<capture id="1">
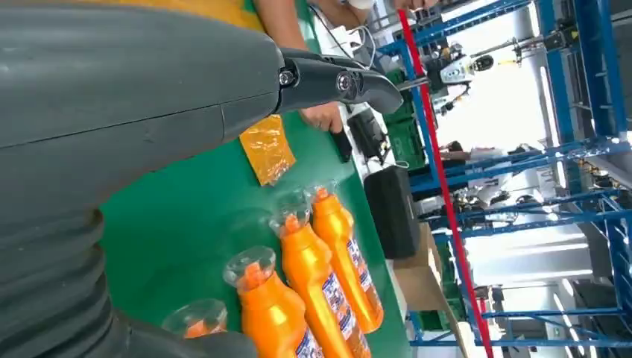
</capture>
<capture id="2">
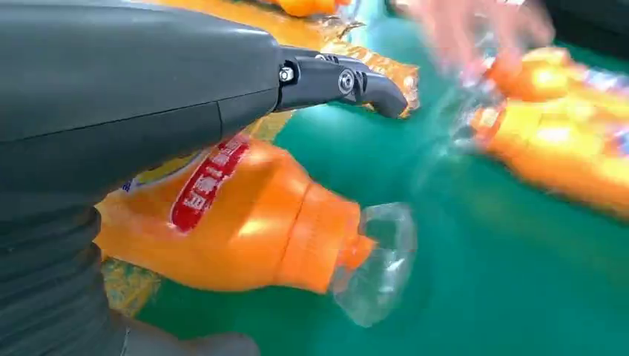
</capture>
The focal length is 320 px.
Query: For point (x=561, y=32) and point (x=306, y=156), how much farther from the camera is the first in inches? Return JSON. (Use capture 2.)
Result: {"value_in": 11.4}
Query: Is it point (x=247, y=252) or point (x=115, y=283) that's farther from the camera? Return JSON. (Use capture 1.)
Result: {"value": "point (x=247, y=252)"}
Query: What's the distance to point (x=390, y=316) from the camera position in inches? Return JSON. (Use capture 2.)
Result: {"value_in": 7.1}
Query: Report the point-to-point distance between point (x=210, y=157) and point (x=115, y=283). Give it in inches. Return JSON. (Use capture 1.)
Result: {"value_in": 7.2}
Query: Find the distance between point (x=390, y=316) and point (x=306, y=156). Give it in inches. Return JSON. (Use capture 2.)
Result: {"value_in": 5.6}
